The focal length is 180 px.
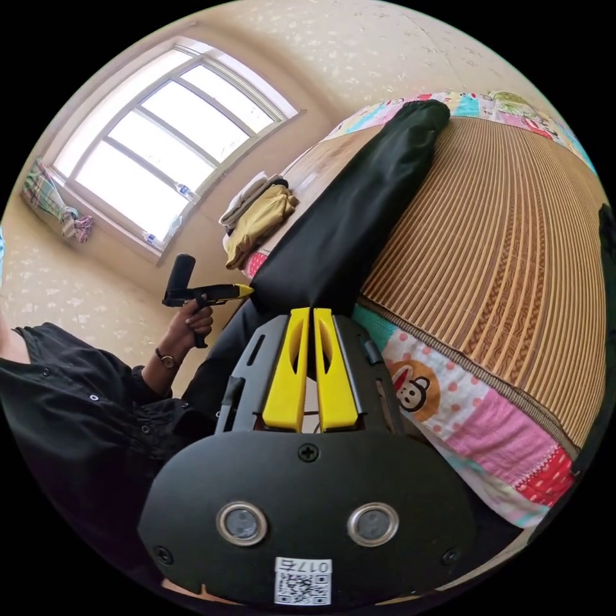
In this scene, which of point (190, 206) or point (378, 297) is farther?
point (190, 206)

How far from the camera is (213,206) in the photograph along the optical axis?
117.5cm

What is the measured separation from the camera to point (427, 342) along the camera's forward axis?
154mm

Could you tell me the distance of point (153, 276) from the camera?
1154 millimetres

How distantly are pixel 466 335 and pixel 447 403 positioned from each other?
67mm

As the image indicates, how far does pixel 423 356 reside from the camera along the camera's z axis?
0.504 ft

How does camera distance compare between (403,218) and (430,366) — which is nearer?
(430,366)

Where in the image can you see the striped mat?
[507, 256]

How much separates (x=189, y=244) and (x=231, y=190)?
0.549 metres

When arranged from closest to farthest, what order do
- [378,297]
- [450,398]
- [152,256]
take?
[450,398] < [378,297] < [152,256]

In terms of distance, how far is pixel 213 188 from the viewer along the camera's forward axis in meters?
1.104

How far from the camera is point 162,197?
3.343 ft

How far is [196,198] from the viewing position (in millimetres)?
1097

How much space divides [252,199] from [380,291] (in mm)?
692

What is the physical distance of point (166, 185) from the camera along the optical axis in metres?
0.985

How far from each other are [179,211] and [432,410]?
1.826m

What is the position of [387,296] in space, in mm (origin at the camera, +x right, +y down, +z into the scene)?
(96, -21, 200)

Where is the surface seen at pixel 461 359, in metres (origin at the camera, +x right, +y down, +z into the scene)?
(0.142, 0.041, 0.126)
